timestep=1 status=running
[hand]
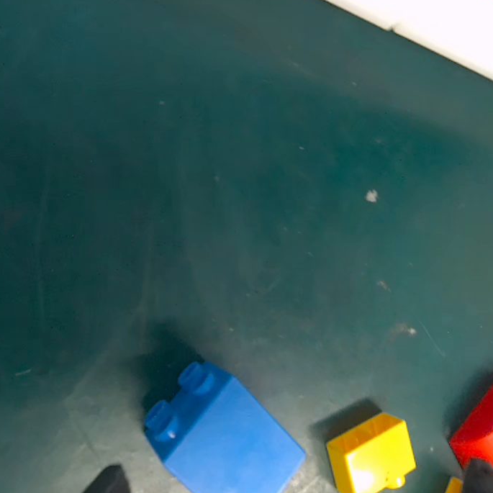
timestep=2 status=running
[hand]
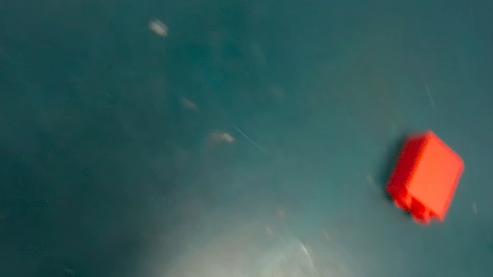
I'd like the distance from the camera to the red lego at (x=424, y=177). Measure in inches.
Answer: 8.1 inches
